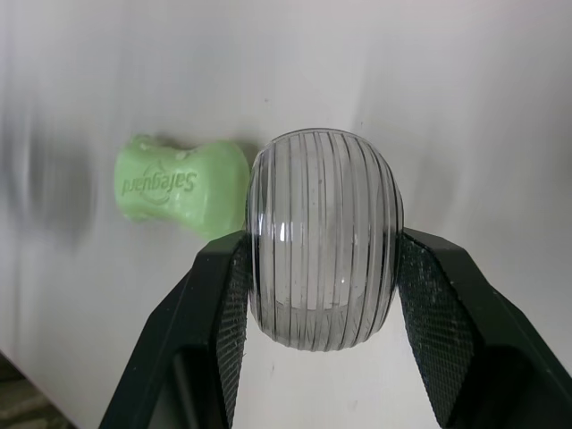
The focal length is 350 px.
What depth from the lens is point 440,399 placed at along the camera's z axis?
2.81 inches

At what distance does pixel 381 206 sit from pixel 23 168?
1.004 feet

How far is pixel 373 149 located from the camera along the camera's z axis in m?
0.102

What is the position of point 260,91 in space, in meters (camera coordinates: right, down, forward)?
(-0.015, -0.065, 0.183)

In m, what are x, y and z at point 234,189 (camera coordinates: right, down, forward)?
(-0.026, -0.013, 0.168)

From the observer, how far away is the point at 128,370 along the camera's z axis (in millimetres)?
61

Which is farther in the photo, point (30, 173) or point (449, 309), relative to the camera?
point (30, 173)

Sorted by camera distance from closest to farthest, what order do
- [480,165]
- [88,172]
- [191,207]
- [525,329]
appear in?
[525,329], [480,165], [191,207], [88,172]

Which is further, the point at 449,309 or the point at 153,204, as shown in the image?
the point at 153,204

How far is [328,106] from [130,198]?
11.7 centimetres

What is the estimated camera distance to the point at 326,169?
0.298 ft

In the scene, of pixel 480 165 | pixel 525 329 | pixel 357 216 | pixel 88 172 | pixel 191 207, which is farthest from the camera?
pixel 88 172

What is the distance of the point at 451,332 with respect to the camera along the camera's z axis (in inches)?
2.61

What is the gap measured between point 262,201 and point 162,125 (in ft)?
0.497

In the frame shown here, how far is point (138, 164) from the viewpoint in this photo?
0.187 metres

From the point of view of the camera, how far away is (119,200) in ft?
0.642

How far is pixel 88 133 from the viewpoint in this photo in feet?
0.771

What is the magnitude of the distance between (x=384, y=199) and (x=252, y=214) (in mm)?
35

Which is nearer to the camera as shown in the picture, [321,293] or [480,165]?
[321,293]

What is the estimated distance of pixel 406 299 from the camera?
0.301 feet

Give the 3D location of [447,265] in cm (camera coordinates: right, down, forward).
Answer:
(3.3, 1.0, 7.1)

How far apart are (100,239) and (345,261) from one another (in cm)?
20.3

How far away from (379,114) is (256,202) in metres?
0.080
